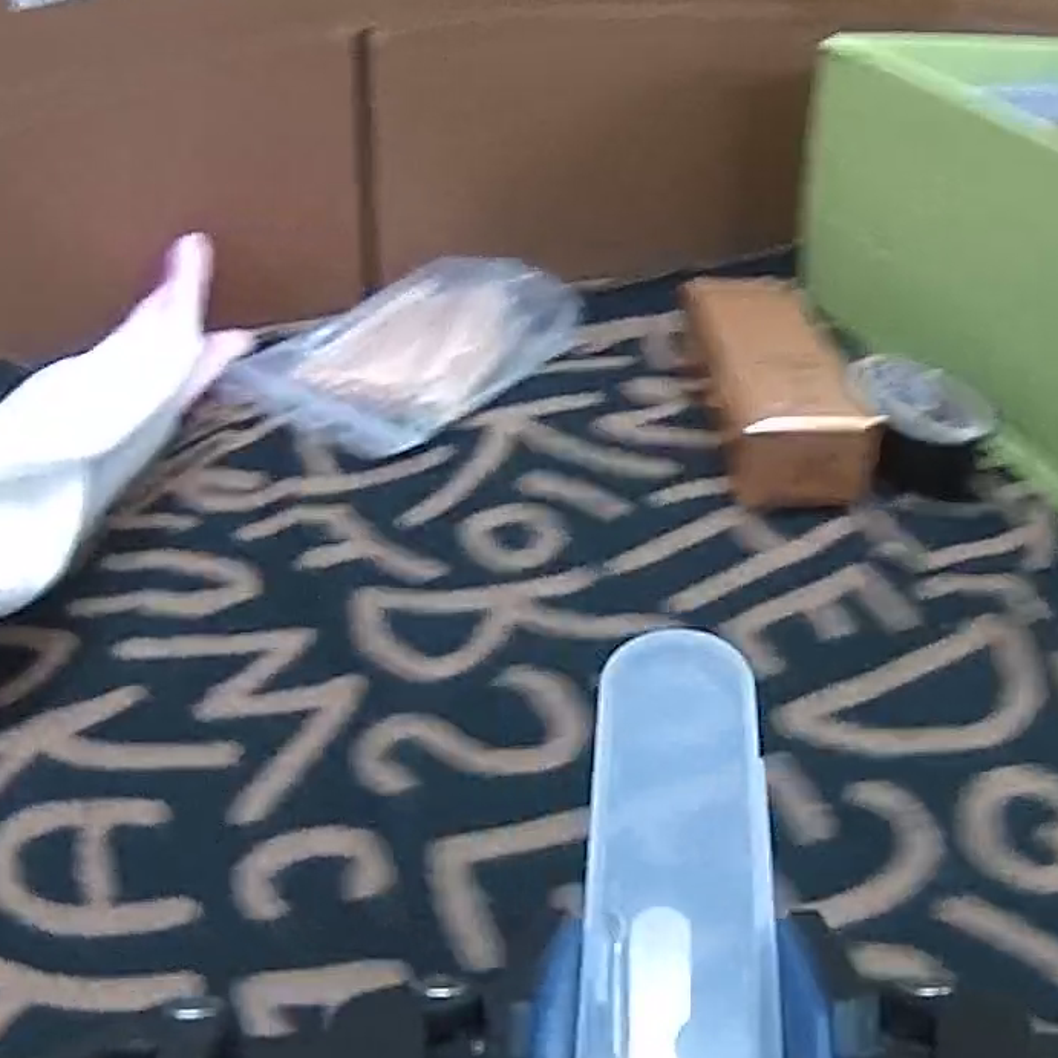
Operator: Moving the copper-brown box @ (781, 389) away from the photo's centre by pushing: which side is the pusher on, right or left? Answer in JSON.
Robot: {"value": "left"}
Operator: To centre the copper-brown box @ (781, 389) in view, should the wrist camera pan right or left? Answer in JSON.
Robot: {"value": "right"}
